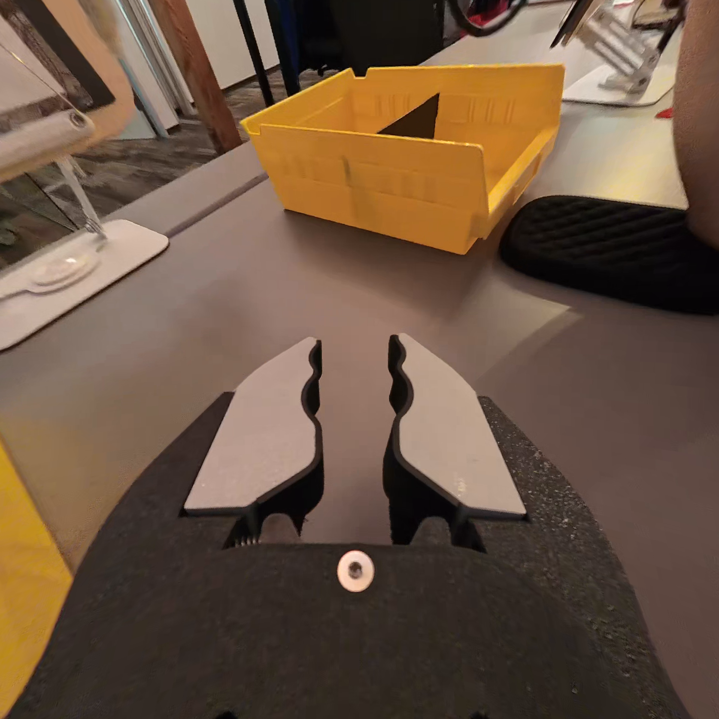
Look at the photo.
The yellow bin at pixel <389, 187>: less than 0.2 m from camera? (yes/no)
No.
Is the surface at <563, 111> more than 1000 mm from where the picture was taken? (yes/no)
No.
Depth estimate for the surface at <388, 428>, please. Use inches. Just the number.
8.2
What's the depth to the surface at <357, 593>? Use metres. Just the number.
0.047
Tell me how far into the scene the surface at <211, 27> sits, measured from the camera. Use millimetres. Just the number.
3721
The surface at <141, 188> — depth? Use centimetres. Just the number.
249.9
